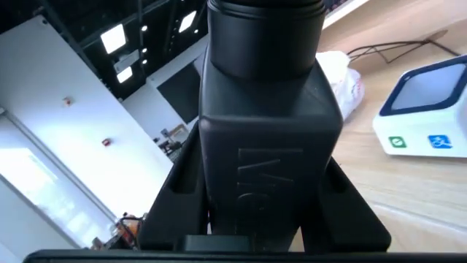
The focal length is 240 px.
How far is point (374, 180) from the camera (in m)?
0.316
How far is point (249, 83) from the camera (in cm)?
6.5
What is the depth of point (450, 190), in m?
0.238
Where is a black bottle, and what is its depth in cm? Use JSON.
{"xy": [271, 117], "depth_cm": 5.9}
